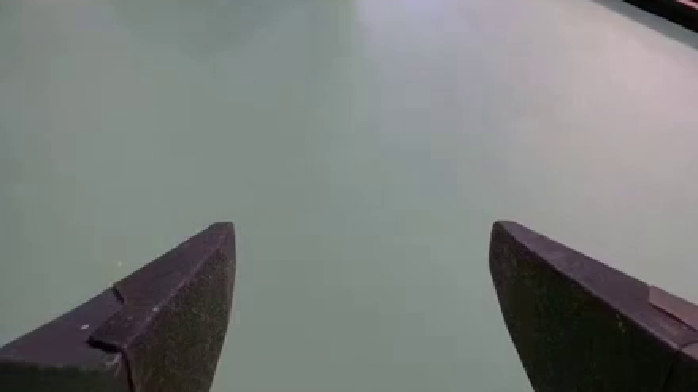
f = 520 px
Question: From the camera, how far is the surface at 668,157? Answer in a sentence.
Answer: From where the picture was taken, the surface at 668,157 is about 31.3cm away.

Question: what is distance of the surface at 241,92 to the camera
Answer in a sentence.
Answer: Relative to the camera, the surface at 241,92 sits at a depth of 39.3cm.

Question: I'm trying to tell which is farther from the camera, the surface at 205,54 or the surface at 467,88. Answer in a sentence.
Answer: Ranking the surface at 205,54 and the surface at 467,88 by depth, the farther comes out as the surface at 205,54.

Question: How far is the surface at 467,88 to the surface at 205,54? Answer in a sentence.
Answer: The distance separating the surface at 467,88 and the surface at 205,54 is roughly 22.0cm.

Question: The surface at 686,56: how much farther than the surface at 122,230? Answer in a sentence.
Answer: The difference in camera distance, the surface at 686,56 minus the surface at 122,230, is 7.8cm.

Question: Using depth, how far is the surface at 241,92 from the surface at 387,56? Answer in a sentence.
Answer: From the surface at 241,92 to the surface at 387,56 it is 11.9cm.

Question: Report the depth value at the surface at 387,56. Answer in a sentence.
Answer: The surface at 387,56 has a depth from the camera of 41.4cm.

